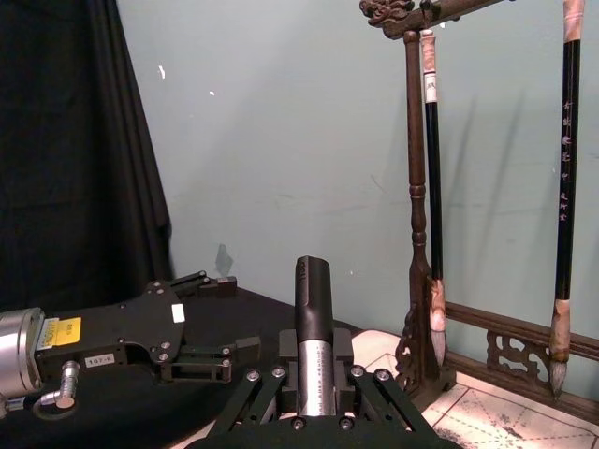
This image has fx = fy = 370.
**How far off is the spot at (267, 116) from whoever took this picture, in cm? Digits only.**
58.5

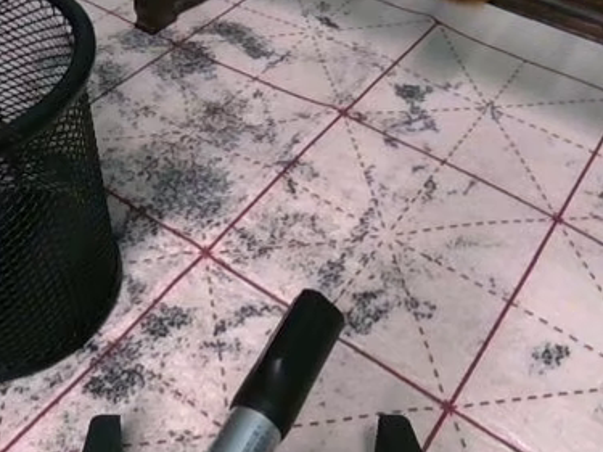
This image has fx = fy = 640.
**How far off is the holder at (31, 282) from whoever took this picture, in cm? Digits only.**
17.5

